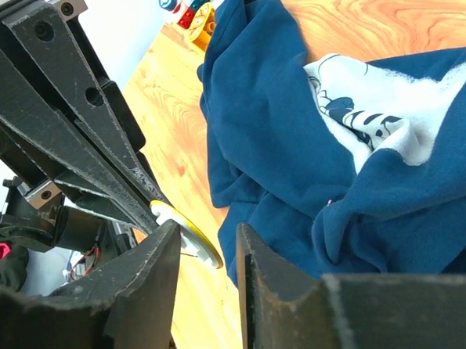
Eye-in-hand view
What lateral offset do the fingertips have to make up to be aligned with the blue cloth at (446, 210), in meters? Right 0.112m.
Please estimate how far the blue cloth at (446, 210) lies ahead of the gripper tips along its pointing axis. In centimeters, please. 1.0cm.
